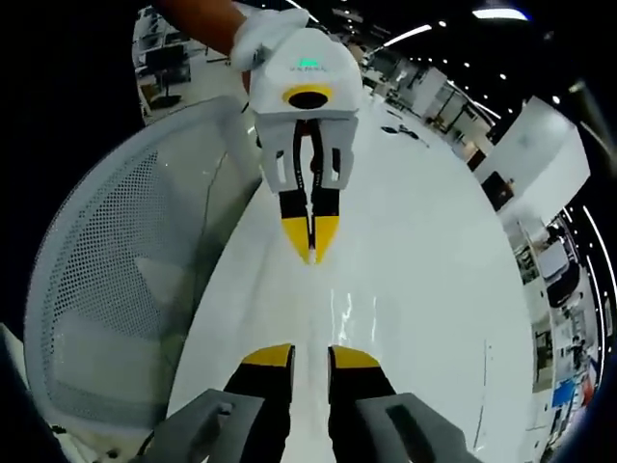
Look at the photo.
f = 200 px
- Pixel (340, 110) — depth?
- 0.119 m
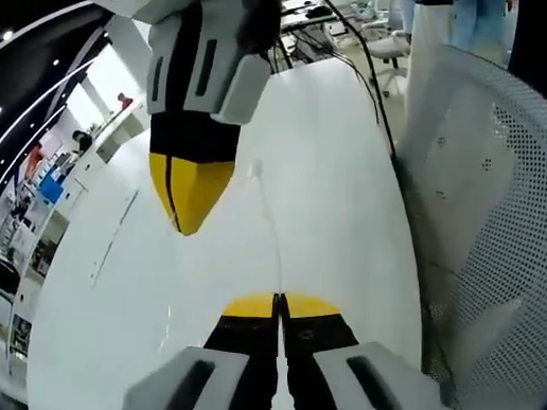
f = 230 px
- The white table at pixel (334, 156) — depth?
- 0.315 m
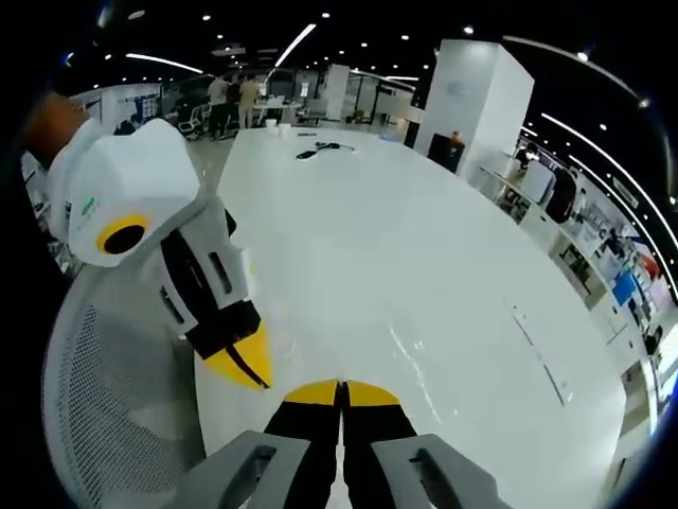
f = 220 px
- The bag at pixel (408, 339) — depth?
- 0.302 m
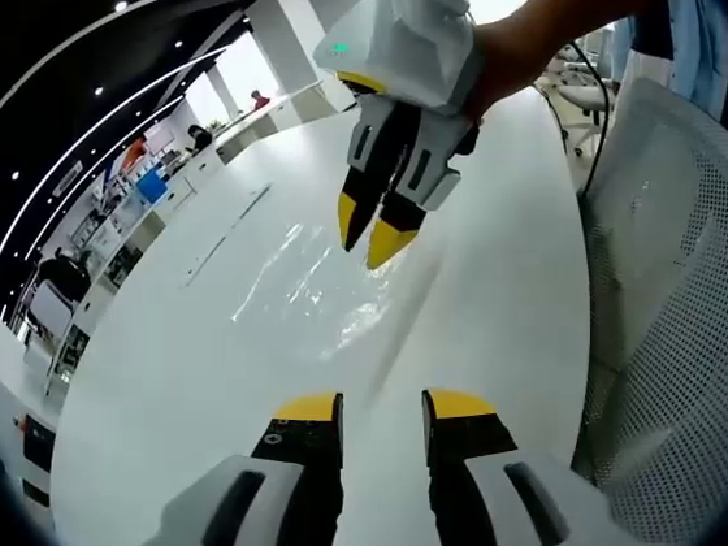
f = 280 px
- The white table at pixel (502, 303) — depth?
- 0.202 m
